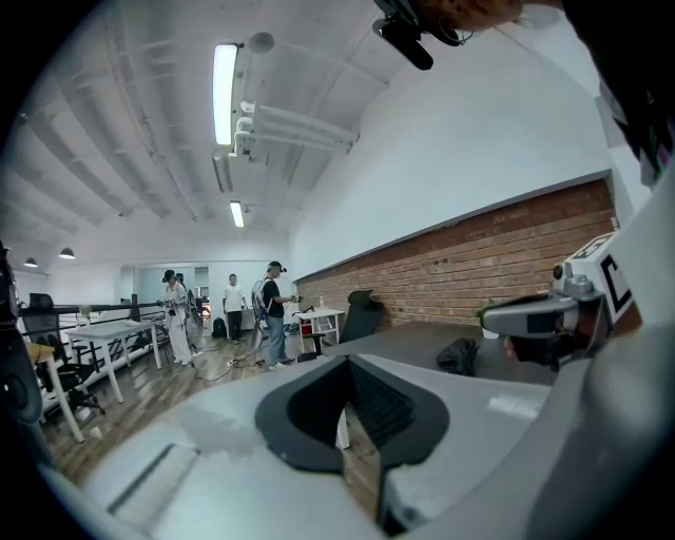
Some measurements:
Pick the farther one: the umbrella at (459, 354) or the chair at (364, 313). Answer: chair
Measure point (289, 336) to point (320, 219), straight line. Give it in feet. Answer: 8.7
Let me know the depth of point (289, 336). Give it in feet. Answer: 11.2
Give me the range from the camera to point (295, 253). Give it in feet. Answer: 12.9
